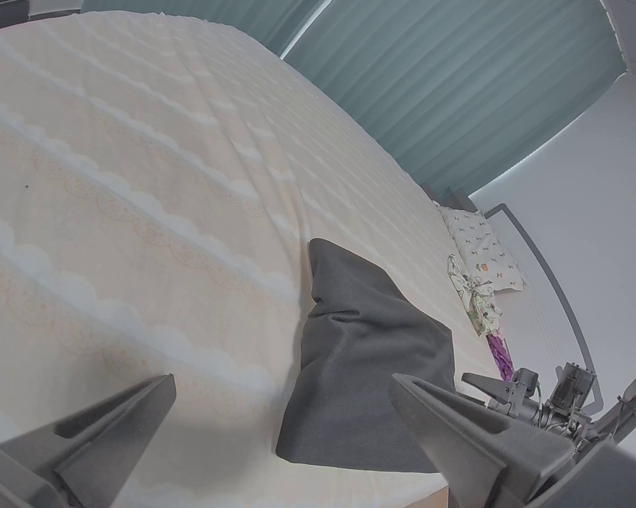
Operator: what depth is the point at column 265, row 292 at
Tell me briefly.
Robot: 169 mm.
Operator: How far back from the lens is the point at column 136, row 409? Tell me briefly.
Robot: It's about 52 mm away.
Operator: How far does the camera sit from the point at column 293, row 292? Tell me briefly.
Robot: 190 mm.
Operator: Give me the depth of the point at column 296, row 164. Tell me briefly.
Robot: Looks like 325 mm.
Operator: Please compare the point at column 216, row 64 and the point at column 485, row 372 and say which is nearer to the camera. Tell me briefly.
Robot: It looks like the point at column 216, row 64 is nearer.
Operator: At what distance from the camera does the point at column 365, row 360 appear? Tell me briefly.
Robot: About 175 mm.
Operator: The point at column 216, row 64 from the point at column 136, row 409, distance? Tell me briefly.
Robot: Around 543 mm.
